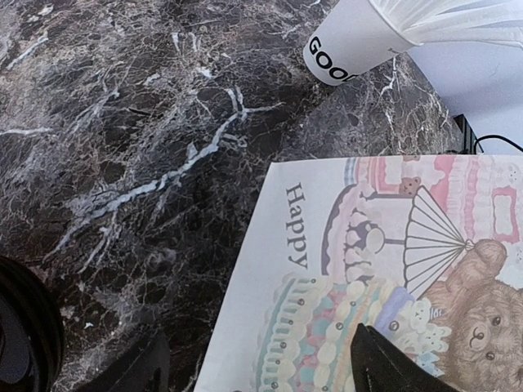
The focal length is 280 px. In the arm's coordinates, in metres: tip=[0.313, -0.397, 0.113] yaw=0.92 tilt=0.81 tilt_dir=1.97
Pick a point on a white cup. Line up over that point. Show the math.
White cup: pixel (347, 45)
Spot straight below the gripper: (193, 310)
Error right in the picture ~ 0.114 m
Error up in the picture ~ 0.222 m
Picture right, in the arm's axes = (cos(yaw), sin(yaw)) = (cos(0.92), sin(0.92)) = (0.606, 0.796)
Picture up, in the arm's axes = (-sin(yaw), cos(yaw)) = (-0.796, 0.606)
Move = error right * picture right + error up * picture up = 0.114 * (0.606, 0.796) + 0.222 * (-0.796, 0.606) = (-0.108, 0.225) m
Target = tip + move = (0.313, -0.397) + (-0.108, 0.225) = (0.205, -0.172) m
Distance to move = sqrt((-0.108)**2 + 0.225**2) = 0.250 m
Lined up before the move (within 0.02 m)? 0.250 >= 0.02, so no
